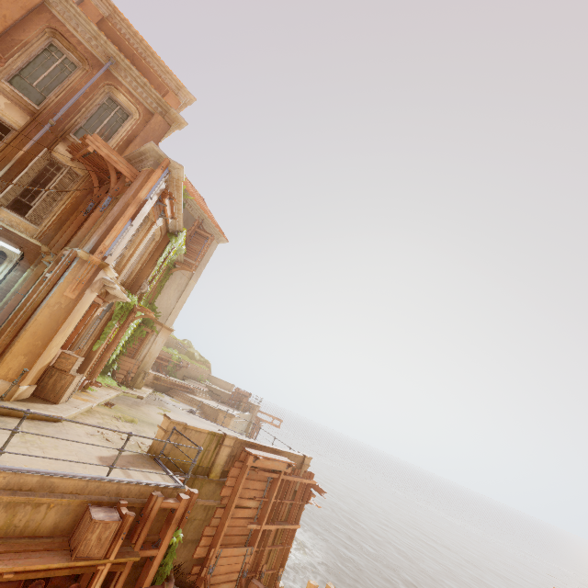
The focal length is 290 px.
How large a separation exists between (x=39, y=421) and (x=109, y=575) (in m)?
4.30

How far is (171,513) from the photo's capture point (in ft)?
23.7

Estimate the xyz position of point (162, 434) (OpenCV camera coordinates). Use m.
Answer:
(-4.10, 4.35, 9.13)

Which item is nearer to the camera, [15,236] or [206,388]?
[15,236]

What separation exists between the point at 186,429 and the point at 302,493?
7.17 m

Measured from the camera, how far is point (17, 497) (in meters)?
5.25

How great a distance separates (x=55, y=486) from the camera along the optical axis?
18.9 ft

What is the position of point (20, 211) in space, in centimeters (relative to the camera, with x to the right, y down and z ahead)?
(-1528, -460, 1644)

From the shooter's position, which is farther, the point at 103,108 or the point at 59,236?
the point at 103,108

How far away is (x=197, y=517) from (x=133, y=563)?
3552 mm

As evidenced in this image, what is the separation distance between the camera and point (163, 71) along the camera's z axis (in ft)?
54.9

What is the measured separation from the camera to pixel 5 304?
10352mm

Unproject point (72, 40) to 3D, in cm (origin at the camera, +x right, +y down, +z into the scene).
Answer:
(-868, -991, 1151)

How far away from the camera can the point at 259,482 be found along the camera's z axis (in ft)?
38.7

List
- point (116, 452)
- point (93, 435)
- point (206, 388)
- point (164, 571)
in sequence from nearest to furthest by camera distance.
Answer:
point (164, 571), point (116, 452), point (93, 435), point (206, 388)

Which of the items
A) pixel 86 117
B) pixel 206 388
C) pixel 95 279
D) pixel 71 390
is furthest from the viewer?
pixel 206 388

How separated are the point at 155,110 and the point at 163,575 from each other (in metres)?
17.1

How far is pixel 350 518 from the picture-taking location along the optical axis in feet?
141

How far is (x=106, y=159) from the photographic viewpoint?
1029 cm

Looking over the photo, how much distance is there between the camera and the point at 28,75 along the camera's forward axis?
36.0ft

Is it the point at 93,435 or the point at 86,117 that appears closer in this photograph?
the point at 93,435

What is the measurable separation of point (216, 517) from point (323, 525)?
32512 millimetres

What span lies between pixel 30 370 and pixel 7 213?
6185mm
